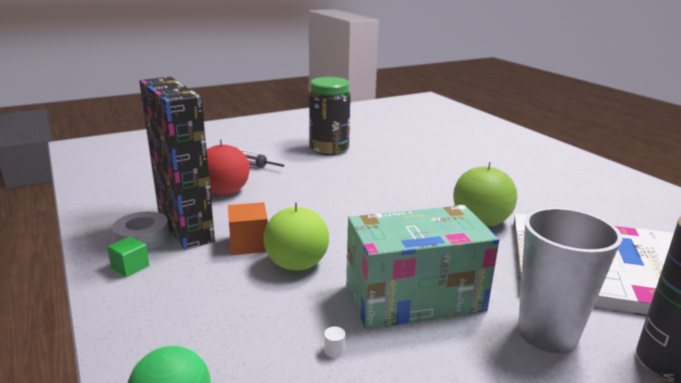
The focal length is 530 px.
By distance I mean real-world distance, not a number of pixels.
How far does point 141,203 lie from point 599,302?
1.798 feet

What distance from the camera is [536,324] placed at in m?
0.448

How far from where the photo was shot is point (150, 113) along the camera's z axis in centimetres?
58.5

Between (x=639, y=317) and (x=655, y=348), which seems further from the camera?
(x=639, y=317)

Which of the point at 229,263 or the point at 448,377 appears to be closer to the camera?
the point at 448,377

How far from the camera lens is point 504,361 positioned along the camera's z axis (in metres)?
0.443

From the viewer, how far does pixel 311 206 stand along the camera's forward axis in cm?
69.6

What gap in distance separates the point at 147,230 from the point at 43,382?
1.355 m

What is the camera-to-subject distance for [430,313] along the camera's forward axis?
48.6 cm

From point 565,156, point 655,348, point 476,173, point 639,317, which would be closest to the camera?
point 655,348

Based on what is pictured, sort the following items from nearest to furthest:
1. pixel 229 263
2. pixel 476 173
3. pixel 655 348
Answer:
1. pixel 655 348
2. pixel 229 263
3. pixel 476 173

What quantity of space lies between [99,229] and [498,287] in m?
0.458

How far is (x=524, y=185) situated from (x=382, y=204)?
0.222 metres

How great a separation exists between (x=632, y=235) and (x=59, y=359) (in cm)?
173.4

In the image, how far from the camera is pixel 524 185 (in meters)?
0.771

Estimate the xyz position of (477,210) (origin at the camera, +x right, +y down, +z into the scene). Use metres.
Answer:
(0.160, 0.023, 0.622)

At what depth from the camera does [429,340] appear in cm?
46.5

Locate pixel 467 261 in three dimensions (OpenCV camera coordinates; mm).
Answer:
(113, 62, 471)

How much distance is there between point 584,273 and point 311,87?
1.745 feet

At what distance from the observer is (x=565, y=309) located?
0.428 meters

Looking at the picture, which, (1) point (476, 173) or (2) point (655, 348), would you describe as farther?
(1) point (476, 173)

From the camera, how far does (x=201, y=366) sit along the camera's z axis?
0.370 meters

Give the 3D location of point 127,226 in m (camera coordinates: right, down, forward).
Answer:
(-0.245, 0.041, 0.610)
